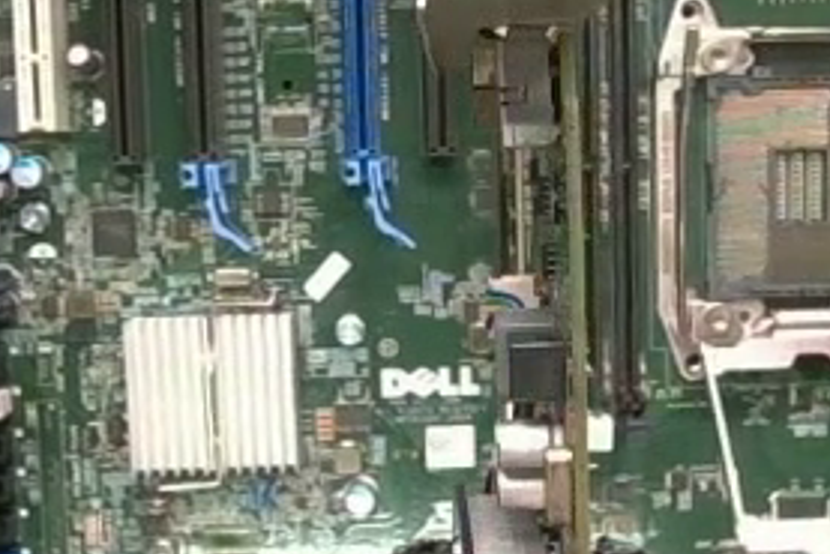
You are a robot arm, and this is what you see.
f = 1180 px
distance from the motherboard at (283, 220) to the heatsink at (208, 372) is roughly 4 cm
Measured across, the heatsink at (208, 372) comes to 4 cm.
